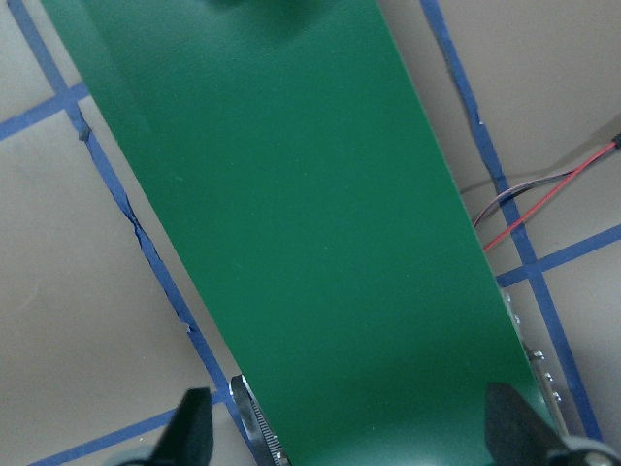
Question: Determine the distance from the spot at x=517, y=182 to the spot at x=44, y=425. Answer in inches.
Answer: Approximately 15.6 in.

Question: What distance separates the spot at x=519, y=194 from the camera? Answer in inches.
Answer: Approximately 11.7 in.

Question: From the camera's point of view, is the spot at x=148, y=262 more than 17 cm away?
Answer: Yes.

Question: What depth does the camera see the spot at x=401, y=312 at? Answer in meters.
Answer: Approximately 0.244 m.

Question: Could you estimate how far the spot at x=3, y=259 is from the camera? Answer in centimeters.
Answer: Approximately 32.6 cm.

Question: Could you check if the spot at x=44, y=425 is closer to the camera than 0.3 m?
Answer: No.

